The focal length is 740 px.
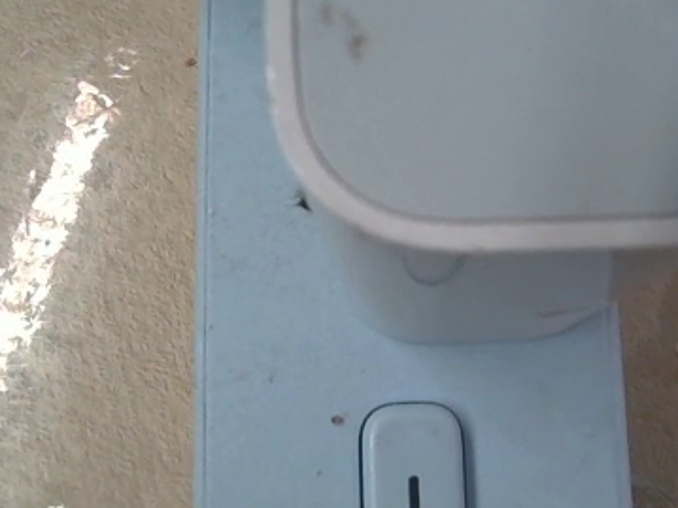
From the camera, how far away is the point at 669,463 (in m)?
0.10

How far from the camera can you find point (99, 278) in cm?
11.1

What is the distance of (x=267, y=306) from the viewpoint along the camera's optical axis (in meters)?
0.08

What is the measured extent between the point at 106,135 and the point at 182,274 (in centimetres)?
2.5

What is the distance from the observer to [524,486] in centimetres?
7.0

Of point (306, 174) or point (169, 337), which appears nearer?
point (306, 174)

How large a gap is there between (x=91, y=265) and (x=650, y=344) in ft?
0.27

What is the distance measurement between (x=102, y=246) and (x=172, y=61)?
1.20 inches

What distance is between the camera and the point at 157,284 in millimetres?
109

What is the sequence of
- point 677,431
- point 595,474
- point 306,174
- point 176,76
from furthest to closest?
point 176,76 > point 677,431 > point 595,474 > point 306,174

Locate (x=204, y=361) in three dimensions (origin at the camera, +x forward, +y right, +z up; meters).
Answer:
(0.077, -0.014, -0.011)

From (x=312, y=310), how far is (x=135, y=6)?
0.226 ft

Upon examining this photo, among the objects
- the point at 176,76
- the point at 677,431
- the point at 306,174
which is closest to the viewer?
the point at 306,174

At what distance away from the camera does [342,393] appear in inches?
2.94

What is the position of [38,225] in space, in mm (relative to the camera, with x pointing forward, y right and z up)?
(114, -44, 4)

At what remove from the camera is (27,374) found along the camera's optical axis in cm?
10.8

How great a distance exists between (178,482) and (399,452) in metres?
0.04

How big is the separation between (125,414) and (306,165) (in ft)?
0.26

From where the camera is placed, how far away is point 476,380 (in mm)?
73

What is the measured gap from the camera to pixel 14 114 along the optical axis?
0.12 meters

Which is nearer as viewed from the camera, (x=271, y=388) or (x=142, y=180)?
(x=271, y=388)

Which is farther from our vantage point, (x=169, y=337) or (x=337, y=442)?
(x=169, y=337)

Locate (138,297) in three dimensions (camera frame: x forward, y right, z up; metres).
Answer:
(0.109, -0.028, -0.006)
